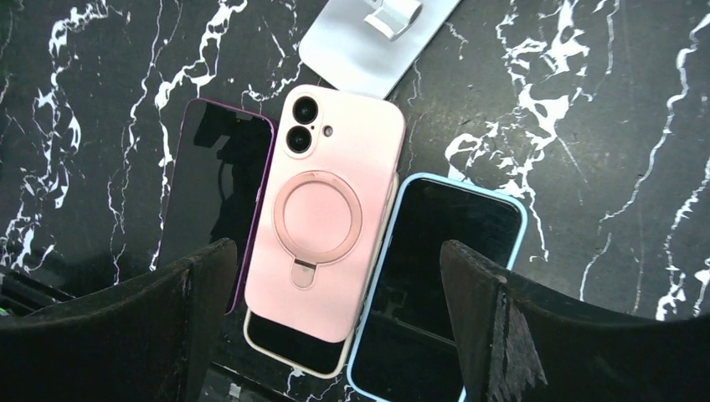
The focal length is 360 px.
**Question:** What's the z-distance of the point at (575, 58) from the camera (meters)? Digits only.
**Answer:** 0.203

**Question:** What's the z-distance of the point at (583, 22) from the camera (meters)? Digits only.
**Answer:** 0.200

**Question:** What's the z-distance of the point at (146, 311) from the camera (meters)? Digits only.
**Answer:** 0.085

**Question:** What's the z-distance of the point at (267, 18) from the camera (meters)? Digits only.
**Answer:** 0.242

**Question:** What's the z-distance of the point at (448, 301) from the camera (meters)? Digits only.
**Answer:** 0.140

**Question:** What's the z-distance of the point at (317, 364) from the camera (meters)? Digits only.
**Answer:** 0.244

